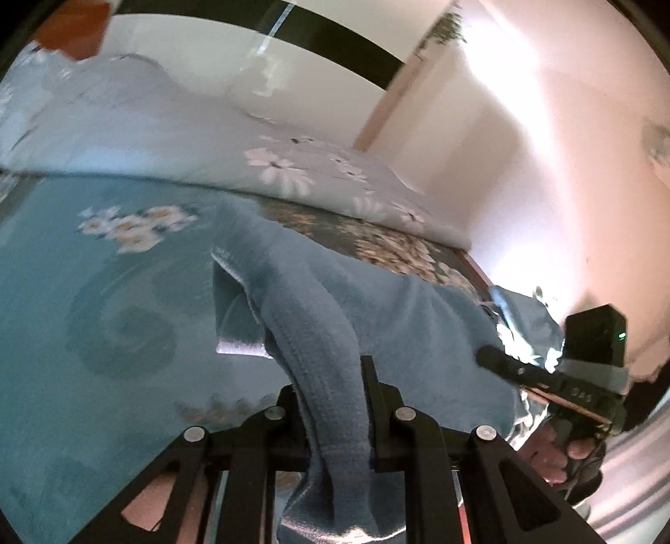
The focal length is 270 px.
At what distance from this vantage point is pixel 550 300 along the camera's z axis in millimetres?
1424

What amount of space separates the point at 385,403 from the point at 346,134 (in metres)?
2.015

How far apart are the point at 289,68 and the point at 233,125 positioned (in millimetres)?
910

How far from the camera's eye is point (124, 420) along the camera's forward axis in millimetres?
156

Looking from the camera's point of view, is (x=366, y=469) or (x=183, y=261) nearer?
(x=366, y=469)

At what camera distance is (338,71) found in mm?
1433

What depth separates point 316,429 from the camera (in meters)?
0.062

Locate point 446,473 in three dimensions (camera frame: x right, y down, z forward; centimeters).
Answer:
(2.6, 4.6, 4.4)

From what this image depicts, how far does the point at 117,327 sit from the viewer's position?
0.701 ft

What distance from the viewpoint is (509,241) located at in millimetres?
1766

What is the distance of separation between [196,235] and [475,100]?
112.75 inches

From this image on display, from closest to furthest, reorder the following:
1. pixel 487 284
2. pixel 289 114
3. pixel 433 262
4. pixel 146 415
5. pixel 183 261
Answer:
1. pixel 146 415
2. pixel 183 261
3. pixel 433 262
4. pixel 487 284
5. pixel 289 114

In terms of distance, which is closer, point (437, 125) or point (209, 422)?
point (209, 422)

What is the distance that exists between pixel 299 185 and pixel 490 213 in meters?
1.909

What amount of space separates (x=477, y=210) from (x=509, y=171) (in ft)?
1.551

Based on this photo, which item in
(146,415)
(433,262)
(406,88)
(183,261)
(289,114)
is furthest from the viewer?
(406,88)

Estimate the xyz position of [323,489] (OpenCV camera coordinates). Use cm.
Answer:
(-0.3, 6.3, 5.8)

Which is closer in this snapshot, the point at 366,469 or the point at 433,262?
the point at 366,469

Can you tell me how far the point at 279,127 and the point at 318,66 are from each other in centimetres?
67.7

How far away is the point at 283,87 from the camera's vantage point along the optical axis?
1.412 m

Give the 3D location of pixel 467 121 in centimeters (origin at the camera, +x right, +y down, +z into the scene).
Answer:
(130.4, -153.2, 212.4)

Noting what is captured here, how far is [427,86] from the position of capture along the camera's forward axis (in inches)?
100.42

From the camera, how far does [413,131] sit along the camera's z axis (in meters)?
2.712
